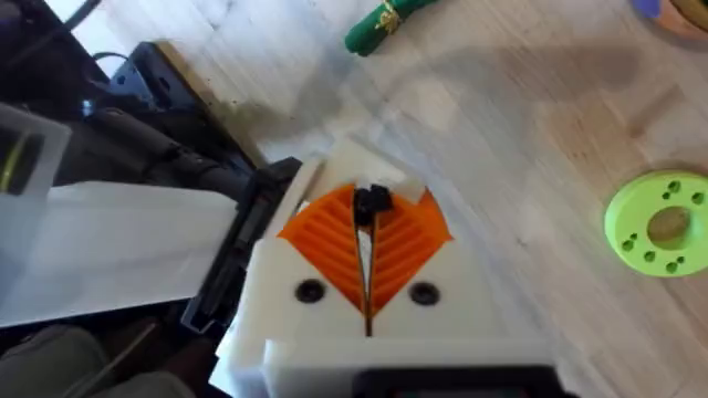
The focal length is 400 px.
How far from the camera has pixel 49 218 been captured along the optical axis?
13.4cm

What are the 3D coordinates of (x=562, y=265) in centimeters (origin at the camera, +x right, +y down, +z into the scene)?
(18.5, 6.6, 36.9)

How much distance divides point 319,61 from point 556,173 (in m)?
0.237

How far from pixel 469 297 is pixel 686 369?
374 millimetres

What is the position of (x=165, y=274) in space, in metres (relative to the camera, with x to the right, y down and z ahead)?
(-0.089, 0.038, 0.186)

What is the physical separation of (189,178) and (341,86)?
0.657 feet

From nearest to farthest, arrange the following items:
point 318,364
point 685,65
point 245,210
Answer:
1. point 318,364
2. point 245,210
3. point 685,65

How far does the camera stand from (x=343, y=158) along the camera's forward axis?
0.659 feet

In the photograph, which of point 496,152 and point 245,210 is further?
point 496,152

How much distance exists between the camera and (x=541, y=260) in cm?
37.2

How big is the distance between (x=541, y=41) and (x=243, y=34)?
0.270 metres

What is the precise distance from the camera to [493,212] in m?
0.373

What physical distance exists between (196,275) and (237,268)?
2.0 centimetres

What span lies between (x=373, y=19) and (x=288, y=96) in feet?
0.366

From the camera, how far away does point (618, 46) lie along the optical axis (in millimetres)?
322

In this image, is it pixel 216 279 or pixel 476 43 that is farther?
pixel 476 43

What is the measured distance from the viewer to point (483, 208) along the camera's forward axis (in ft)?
1.226

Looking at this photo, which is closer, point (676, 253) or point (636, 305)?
point (676, 253)

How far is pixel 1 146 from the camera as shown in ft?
0.359

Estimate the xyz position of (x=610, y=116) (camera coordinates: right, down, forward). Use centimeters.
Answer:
(20.7, -6.3, 33.4)

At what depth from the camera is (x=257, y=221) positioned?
20.5 cm

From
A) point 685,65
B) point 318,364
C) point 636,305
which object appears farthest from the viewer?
point 636,305

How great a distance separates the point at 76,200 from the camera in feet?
0.467
